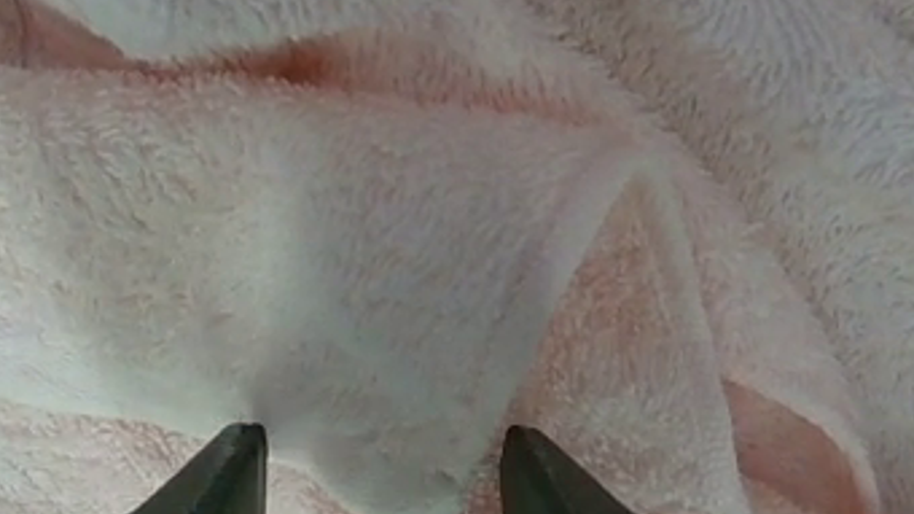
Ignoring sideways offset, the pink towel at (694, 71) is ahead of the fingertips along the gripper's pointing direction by 2.8 cm.
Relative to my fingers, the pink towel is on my right.
